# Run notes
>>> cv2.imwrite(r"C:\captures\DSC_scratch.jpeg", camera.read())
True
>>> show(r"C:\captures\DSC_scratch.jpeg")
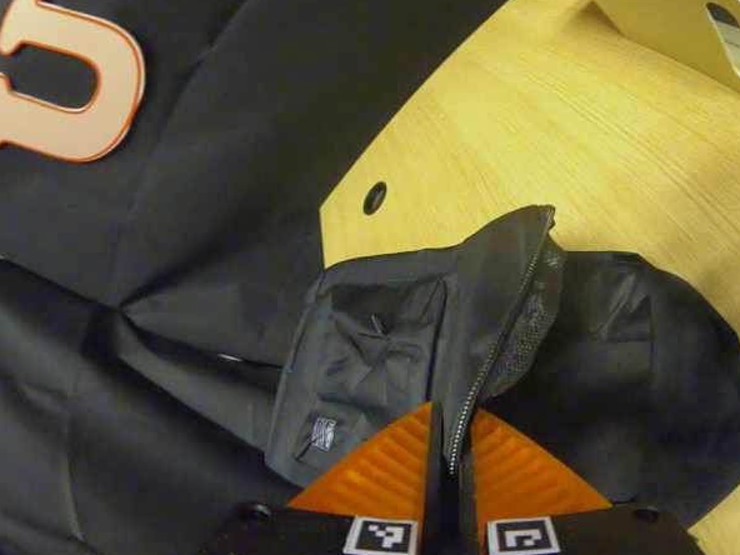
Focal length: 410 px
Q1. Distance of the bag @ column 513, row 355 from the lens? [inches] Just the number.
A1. 5.3

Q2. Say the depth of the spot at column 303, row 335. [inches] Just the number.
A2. 17.2

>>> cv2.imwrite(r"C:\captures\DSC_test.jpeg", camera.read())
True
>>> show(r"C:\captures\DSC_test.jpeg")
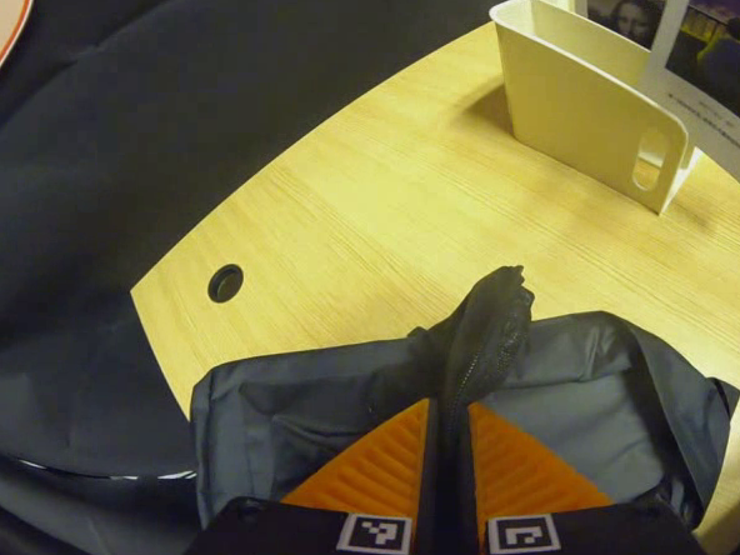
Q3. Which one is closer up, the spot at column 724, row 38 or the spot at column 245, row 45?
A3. spot at column 724, row 38

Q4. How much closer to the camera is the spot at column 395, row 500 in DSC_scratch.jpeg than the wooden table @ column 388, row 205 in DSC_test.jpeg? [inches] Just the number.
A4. 14.9

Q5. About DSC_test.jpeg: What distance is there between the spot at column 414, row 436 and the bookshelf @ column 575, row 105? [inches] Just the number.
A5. 14.6

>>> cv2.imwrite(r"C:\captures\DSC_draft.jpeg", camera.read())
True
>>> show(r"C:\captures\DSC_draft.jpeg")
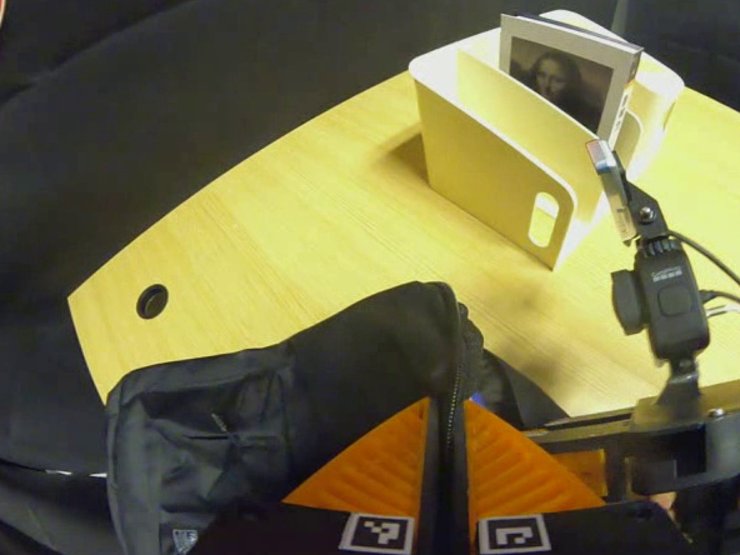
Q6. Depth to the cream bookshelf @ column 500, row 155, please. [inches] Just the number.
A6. 13.6

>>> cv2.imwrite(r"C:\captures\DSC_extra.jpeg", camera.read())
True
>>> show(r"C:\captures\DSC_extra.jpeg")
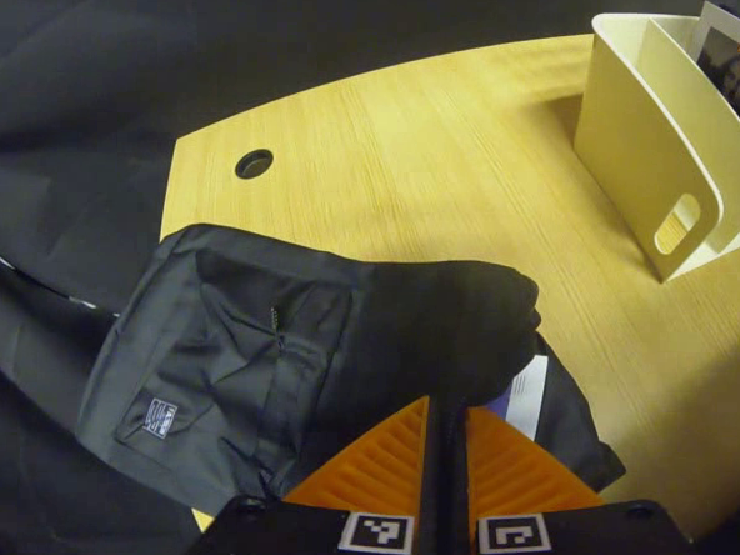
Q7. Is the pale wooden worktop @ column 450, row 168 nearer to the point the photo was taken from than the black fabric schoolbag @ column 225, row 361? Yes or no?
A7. No.

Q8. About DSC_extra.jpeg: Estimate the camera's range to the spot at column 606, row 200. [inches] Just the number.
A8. 14.8

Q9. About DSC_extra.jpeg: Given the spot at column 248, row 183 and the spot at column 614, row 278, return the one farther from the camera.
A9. spot at column 248, row 183

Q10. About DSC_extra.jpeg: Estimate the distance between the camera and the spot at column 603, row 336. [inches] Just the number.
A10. 12.4

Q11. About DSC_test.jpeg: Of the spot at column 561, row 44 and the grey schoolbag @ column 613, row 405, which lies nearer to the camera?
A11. grey schoolbag @ column 613, row 405

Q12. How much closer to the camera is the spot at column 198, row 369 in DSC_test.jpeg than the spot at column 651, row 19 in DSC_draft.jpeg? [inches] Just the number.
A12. 9.4

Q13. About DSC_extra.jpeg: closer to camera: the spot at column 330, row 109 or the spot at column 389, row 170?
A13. spot at column 389, row 170

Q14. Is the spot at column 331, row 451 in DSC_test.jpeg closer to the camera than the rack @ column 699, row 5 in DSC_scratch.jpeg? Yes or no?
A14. No.

